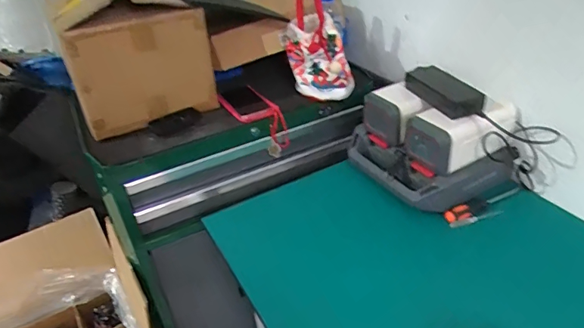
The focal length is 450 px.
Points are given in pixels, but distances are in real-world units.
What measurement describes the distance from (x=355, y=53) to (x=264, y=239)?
62.4cm

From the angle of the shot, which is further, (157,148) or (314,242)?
(314,242)

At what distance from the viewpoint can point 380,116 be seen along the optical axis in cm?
92.9

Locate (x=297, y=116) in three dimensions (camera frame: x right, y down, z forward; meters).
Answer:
(0.013, -0.110, 1.017)

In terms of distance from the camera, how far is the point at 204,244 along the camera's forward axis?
1.04 meters

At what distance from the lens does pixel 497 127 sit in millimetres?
843

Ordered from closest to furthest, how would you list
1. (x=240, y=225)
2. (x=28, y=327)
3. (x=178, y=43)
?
(x=178, y=43), (x=240, y=225), (x=28, y=327)

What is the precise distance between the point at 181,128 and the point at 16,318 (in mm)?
695

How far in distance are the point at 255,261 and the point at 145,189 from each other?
30.4 cm

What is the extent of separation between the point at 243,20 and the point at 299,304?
26.37 inches

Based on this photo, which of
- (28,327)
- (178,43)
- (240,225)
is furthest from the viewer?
(28,327)

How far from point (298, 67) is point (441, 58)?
1.399 feet

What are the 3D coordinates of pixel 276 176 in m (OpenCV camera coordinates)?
(-0.037, 0.030, 1.066)

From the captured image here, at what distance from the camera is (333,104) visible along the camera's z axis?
103.8 centimetres

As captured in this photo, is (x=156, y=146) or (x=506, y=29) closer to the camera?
(x=156, y=146)

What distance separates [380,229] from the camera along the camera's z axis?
0.98 m

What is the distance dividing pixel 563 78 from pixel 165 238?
1.11 m

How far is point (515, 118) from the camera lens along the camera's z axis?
85.8 cm

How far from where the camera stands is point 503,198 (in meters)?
0.88

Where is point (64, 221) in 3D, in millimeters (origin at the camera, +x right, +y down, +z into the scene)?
(-574, 146, 1125)

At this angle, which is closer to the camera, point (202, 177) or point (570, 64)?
point (202, 177)

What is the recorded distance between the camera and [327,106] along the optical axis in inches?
40.88

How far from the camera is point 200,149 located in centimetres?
92.3
